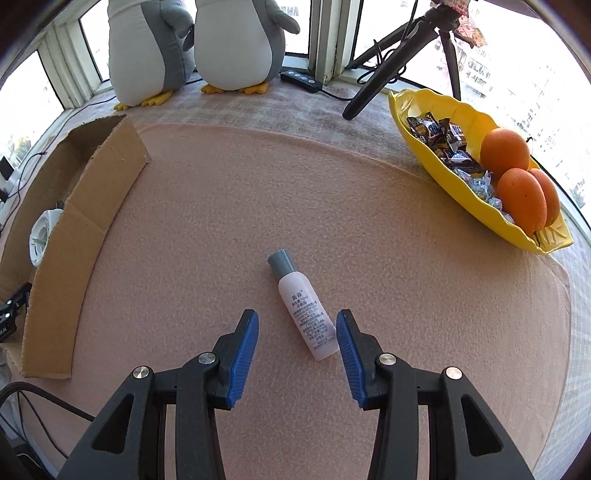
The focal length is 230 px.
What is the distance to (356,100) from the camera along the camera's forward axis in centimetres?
20.7

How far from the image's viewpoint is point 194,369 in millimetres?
68

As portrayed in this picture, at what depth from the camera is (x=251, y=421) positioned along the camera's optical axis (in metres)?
0.115

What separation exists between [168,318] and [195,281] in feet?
0.113

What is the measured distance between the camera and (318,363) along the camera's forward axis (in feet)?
0.432

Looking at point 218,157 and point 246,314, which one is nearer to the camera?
point 246,314

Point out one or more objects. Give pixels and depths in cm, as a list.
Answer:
- small bottle (301, 306): 12.7 cm
- pink felt mat (295, 207): 17.5 cm

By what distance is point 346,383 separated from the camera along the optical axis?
12.7cm

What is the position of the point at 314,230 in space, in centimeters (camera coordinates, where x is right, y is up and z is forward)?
(1.3, 1.8, 16.7)

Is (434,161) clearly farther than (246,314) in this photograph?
Yes

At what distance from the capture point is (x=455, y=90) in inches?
7.78

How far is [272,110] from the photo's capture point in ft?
0.760

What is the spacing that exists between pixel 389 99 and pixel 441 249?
142mm

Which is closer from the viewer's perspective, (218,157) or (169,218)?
(169,218)

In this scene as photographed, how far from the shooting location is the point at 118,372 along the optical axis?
0.119 meters

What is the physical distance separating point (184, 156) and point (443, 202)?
26.3 cm

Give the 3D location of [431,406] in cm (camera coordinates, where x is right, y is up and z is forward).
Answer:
(5.2, -5.8, 6.2)

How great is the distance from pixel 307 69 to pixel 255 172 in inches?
9.07
